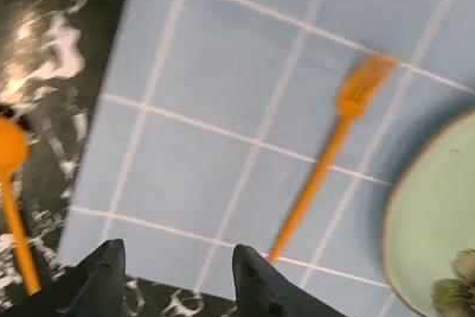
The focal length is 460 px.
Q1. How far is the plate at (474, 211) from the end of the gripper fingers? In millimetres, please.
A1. about 308 mm

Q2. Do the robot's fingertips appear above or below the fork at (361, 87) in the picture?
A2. below

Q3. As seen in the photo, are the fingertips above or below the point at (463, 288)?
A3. above

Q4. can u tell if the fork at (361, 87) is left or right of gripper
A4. right

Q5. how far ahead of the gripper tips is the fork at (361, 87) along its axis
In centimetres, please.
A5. about 17.8 cm

